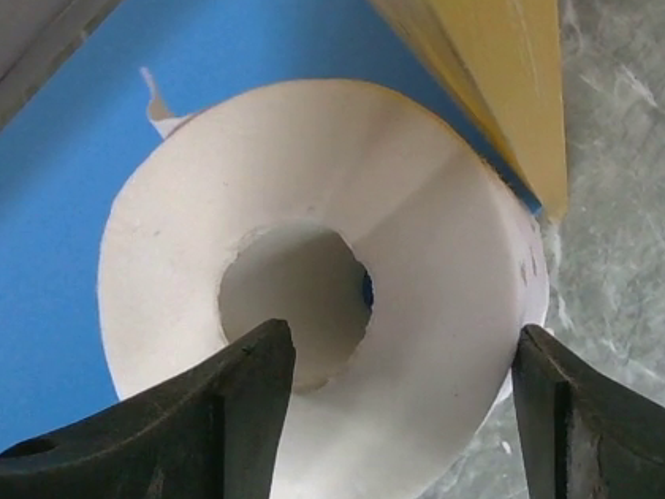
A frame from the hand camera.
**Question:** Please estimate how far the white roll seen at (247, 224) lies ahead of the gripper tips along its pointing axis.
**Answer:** 17 mm

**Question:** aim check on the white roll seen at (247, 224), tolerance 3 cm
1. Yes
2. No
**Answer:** 2

